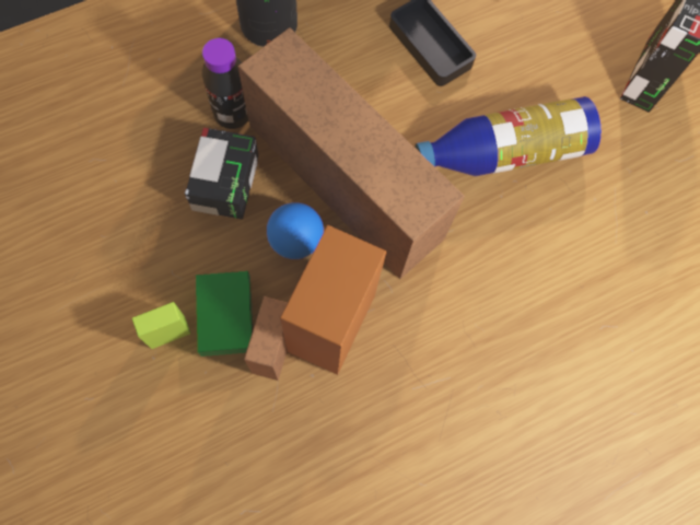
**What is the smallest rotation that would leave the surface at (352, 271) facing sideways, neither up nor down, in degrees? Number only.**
90

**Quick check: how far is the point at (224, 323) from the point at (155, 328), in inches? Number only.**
2.7

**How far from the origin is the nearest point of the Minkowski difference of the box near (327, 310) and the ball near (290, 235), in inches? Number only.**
0.8

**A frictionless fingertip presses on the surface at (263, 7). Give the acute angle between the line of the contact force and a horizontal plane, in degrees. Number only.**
0

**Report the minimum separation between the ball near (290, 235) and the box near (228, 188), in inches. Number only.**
1.3

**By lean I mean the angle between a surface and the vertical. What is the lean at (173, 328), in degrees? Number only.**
1

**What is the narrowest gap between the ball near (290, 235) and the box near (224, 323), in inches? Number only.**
1.3

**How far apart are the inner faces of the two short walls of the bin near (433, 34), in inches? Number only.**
3.7

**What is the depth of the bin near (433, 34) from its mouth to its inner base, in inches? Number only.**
0.7

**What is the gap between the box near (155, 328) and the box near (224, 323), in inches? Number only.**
0.4

